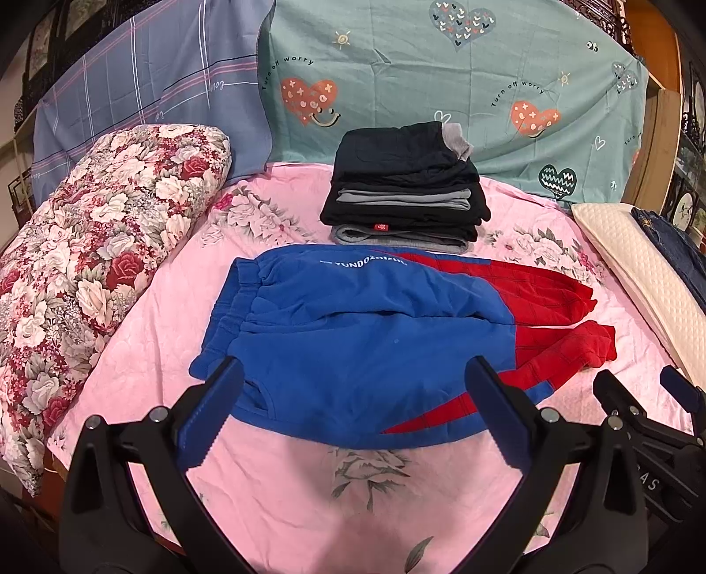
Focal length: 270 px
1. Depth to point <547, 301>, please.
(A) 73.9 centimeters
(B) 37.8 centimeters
(B) 37.8 centimeters
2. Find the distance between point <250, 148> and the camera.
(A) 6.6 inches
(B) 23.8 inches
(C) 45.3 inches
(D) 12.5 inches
(B) 23.8 inches
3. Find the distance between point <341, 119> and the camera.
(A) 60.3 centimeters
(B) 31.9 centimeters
(A) 60.3 centimeters
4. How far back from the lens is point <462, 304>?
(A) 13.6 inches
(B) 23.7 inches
(A) 13.6 inches
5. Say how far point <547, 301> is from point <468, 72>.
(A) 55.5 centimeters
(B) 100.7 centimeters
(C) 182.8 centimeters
(A) 55.5 centimeters
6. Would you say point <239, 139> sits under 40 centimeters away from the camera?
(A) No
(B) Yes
(A) No
